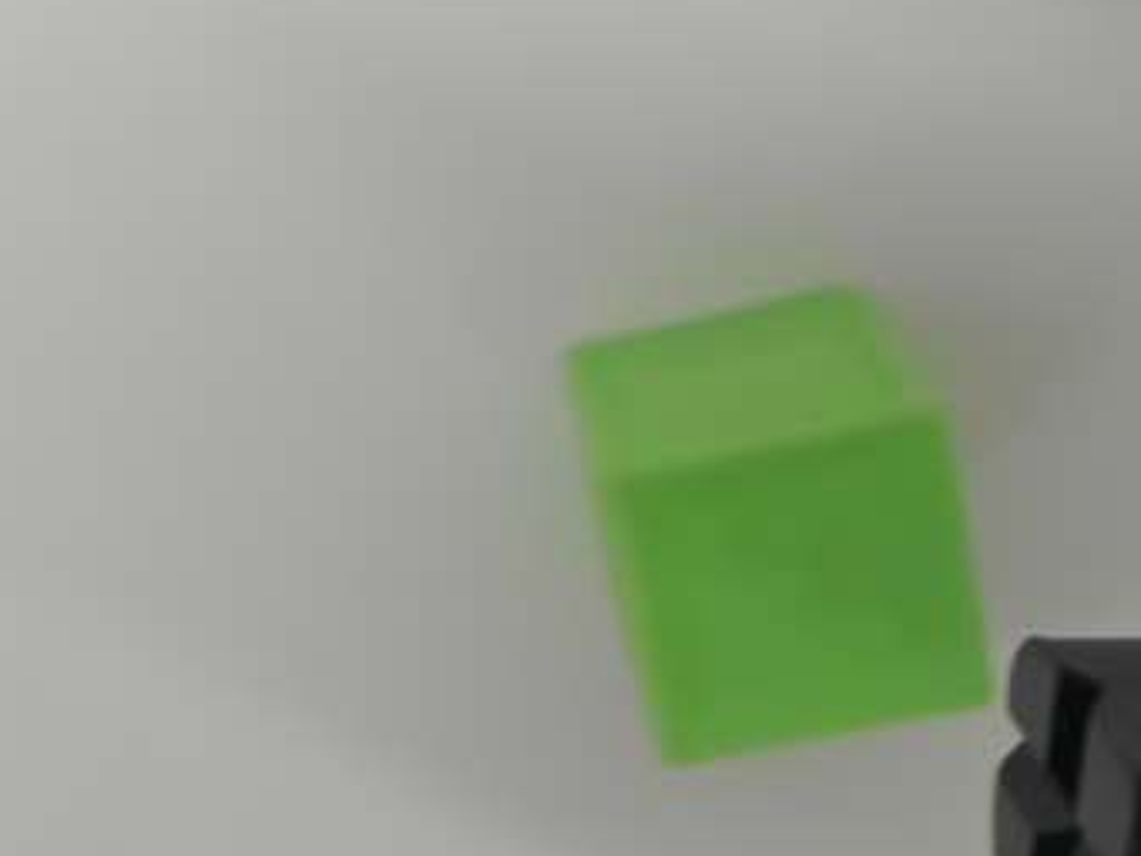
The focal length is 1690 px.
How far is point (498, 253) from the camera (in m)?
0.30
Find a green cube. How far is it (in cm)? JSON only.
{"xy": [766, 454], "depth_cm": 25.0}
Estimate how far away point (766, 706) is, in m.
0.26
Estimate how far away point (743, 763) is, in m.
0.33
